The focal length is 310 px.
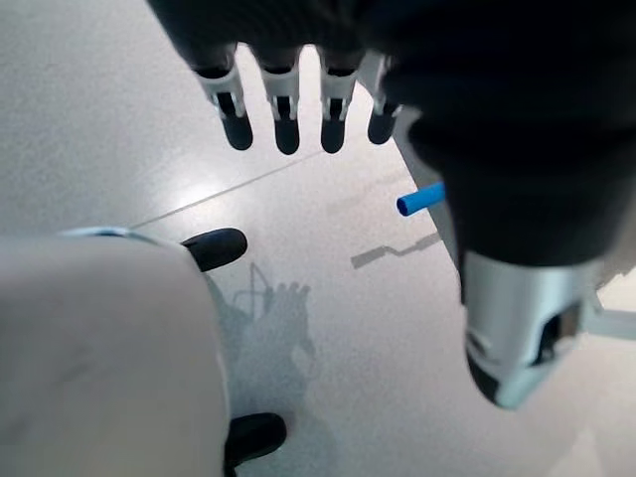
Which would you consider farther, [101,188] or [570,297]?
[101,188]

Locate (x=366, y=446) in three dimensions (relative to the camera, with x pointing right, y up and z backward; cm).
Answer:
(8.6, -38.5, -62.9)

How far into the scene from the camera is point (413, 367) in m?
0.66

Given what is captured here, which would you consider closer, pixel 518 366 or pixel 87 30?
pixel 518 366

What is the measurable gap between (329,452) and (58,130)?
0.79 m

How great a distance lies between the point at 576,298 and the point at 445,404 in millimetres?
689

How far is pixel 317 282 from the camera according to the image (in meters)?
0.63

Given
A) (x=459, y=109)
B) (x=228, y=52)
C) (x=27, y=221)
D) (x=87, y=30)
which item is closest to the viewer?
(x=459, y=109)

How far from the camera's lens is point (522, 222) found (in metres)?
0.07

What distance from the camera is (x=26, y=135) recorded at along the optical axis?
0.55 metres

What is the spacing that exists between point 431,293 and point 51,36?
90.9 cm

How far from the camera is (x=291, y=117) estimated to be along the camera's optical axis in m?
0.17

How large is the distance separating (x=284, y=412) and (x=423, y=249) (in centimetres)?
44.4

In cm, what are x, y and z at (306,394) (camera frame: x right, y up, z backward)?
(-3.4, -27.3, -61.5)

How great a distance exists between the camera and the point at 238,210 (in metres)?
0.61

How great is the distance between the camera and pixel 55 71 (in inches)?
22.57

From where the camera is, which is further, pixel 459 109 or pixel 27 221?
pixel 27 221

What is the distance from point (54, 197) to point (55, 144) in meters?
0.10

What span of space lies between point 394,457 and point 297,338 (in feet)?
1.03

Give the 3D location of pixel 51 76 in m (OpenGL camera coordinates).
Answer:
(-0.503, 0.333, -0.571)

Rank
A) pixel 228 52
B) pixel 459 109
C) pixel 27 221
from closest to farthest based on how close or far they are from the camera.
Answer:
pixel 459 109, pixel 228 52, pixel 27 221

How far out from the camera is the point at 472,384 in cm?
67.8

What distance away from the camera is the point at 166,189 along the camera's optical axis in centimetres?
59.0
